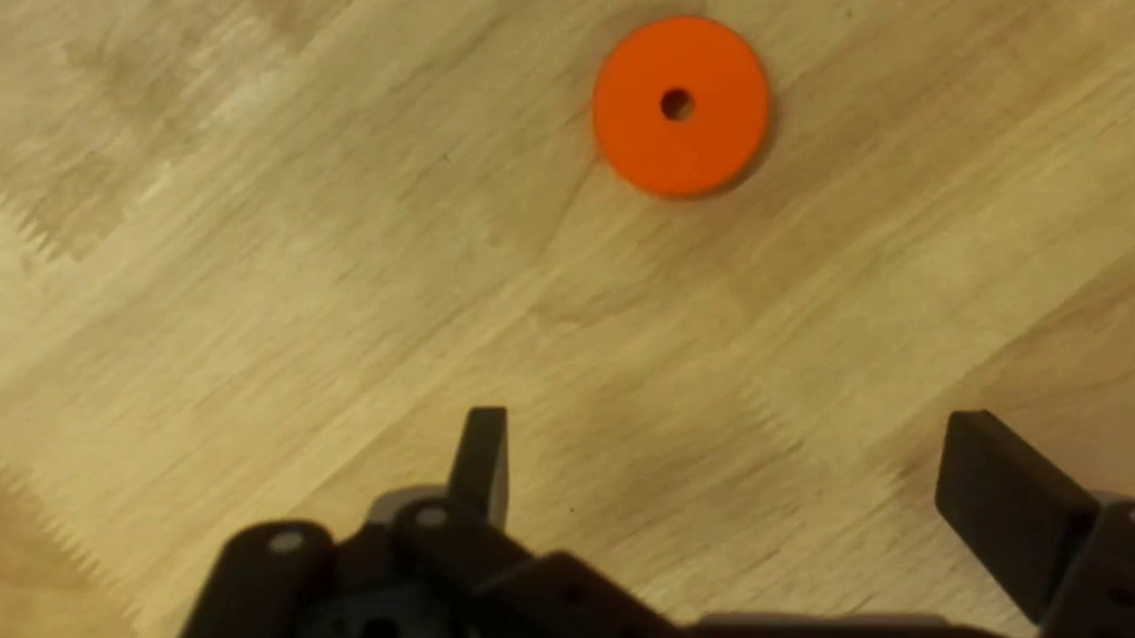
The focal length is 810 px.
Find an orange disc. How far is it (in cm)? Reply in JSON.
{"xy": [682, 87], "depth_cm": 17.5}
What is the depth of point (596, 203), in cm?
18.7
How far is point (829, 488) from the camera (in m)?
0.194
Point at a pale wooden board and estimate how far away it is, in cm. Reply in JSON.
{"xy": [253, 231], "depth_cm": 19.3}
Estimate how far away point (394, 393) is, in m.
0.197
